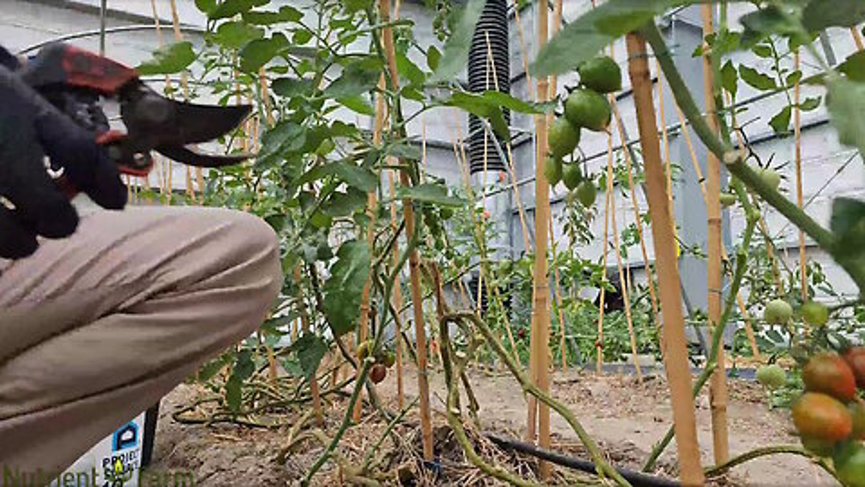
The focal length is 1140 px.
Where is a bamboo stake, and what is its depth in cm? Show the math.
Pixel: (716, 260)
Endpoints: (709, 8), (719, 462)
Span in the image = √((719 - 709)² + (462 - 8)²) = 454 px
Actual span ≈ 51.9 cm
Depth = focal length × actual span / span in the image = 1140 × 51.9 / 454 = 130.3 cm
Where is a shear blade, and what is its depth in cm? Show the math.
Pixel: (175, 119)
Endpoints: (121, 114), (238, 123)
Span in the image = √((238 - 121)² + (123 - 114)²) = 117 px
Actual span ≈ 9.0 cm
Depth = focal length × actual span / span in the image = 1140 × 9.0 / 117 = 87.7 cm
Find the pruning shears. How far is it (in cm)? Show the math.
Pixel: (136, 107)
Endpoints: (27, 65), (244, 159)
Span in the image = √((244 - 27)² + (159 - 65)²) = 236 px
Actual span ≈ 17.5 cm
Depth = focal length × actual span / span in the image = 1140 × 17.5 / 236 = 84.5 cm
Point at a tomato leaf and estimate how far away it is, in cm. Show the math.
Pixel: (346, 285)
Endpoints: (336, 336), (355, 240)
Span in the image = √((355 - 336)² + (336 - 240)²) = 98 px
Actual span ≈ 10.7 cm
Depth = focal length × actual span / span in the image = 1140 × 10.7 / 98 = 124.5 cm
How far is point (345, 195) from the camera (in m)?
1.314
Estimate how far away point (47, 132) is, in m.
0.806
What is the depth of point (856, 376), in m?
0.678
